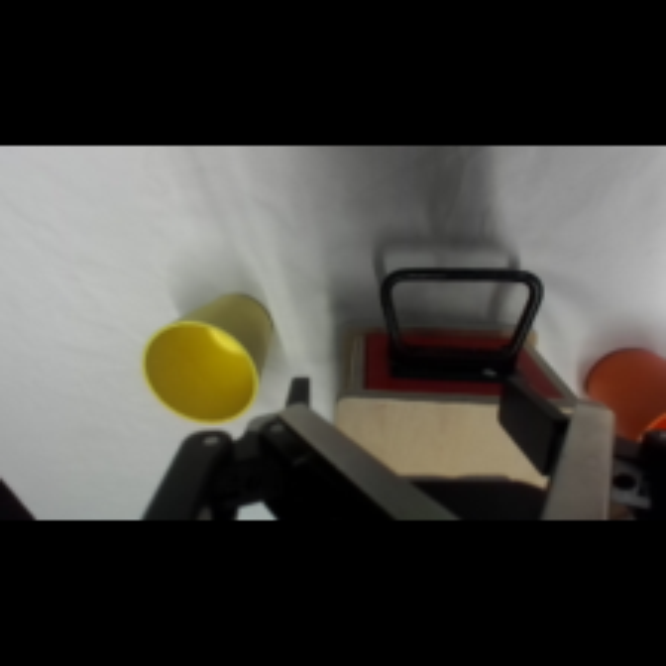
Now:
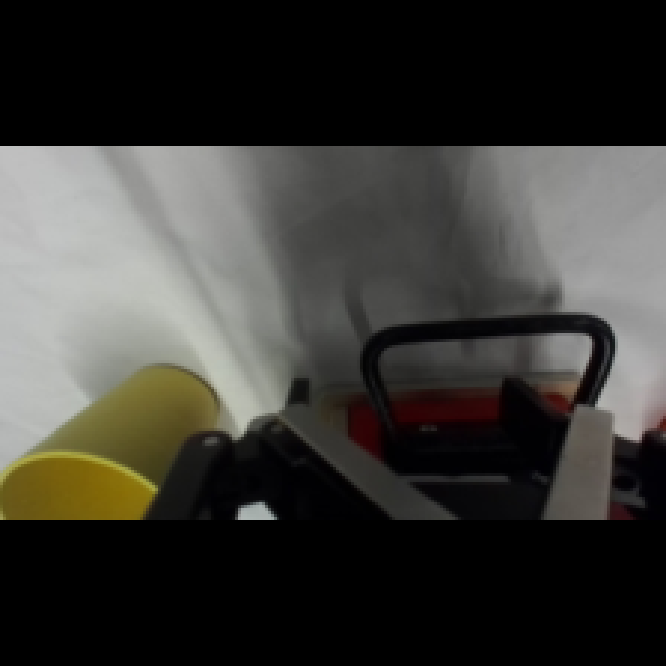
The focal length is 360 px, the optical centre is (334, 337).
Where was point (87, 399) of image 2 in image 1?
[178, 314]
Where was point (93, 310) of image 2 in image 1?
[195, 248]
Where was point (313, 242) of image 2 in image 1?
[353, 213]
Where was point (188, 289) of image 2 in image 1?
[263, 239]
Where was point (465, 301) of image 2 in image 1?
[453, 264]
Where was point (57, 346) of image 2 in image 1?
[165, 273]
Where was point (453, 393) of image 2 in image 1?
[440, 331]
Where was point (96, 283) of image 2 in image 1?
[201, 229]
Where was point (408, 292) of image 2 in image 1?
[415, 254]
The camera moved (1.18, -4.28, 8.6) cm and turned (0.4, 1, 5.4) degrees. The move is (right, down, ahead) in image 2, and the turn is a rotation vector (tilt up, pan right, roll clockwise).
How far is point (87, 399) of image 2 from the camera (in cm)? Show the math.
Match in image 1: (178, 314)
Lens distortion: small
Without the rotation = (178, 314) rotated by (-0.4, -1, -5.4) degrees = (169, 332)
Shift in x = 169 − 87 = 82 px
Pixels from centre = 169 − 334 = -165 px
Depth = (focal length × move right − pixels from centre × move ahead) / shift = (360 × 1.18 − (-165) × 8.6) / 82 = (424.8 − (-1419)) / 82 = 1843.8 / 82 = 22.5 cm
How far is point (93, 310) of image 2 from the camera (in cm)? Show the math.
Match in image 1: (195, 248)
Lens distortion: small
Without the rotation = (195, 248) rotated by (-0.4, -1, -5.4) degrees = (180, 264)
Shift in x = 180 − 93 = 87 px
Pixels from centre = 180 − 334 = -154 px
Depth = (focal length × move right − pixels from centre × move ahead) / shift = (360 × 1.18 − (-154) × 8.6) / 87 = (424.8 − (-1324.4)) / 87 = 1749.2 / 87 = 20.1 cm
